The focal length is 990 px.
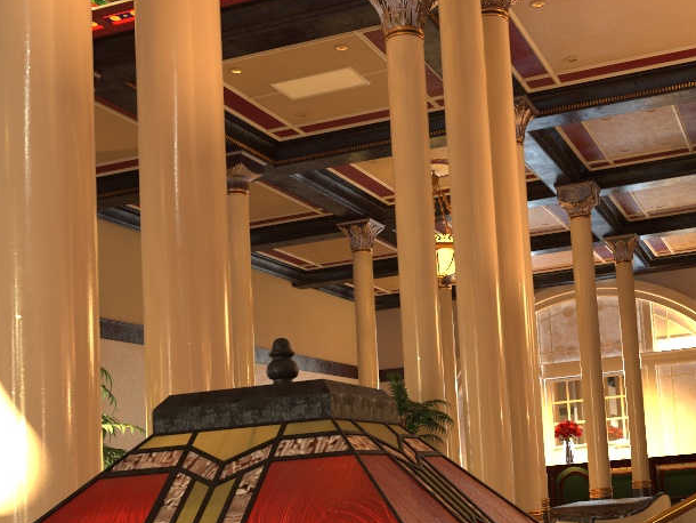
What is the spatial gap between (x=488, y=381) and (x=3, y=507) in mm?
4863

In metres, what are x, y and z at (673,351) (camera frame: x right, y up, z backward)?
(7.90, -2.13, -23.21)

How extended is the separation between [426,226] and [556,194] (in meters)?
8.21

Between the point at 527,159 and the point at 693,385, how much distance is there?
35.6ft

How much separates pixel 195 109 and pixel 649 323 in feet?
68.9

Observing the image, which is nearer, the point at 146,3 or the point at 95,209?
the point at 95,209

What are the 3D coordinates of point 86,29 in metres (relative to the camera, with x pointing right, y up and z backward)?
(-0.90, 0.79, -3.72)

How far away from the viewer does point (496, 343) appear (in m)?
7.71

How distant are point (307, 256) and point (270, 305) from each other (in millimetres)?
1449

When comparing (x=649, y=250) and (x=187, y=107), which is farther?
(x=649, y=250)

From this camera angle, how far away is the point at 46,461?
3.27 m

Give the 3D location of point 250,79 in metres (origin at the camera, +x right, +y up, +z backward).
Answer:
(-1.16, 2.15, -12.57)

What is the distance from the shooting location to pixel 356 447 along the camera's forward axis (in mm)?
424

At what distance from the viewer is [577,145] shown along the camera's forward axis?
50.1 feet

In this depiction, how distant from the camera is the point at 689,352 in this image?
2305cm

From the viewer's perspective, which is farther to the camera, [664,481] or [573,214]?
[664,481]

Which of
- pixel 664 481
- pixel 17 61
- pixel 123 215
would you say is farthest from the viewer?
pixel 664 481

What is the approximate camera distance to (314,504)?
39 centimetres

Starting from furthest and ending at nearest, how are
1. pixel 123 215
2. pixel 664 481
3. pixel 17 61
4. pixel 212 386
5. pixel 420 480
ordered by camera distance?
pixel 664 481 > pixel 123 215 > pixel 212 386 > pixel 17 61 > pixel 420 480

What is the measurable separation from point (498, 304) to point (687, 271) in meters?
17.3

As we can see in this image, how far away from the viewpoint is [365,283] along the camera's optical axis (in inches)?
692

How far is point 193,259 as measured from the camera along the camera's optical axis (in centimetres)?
418

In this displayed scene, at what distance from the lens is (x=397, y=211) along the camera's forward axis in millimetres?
9166
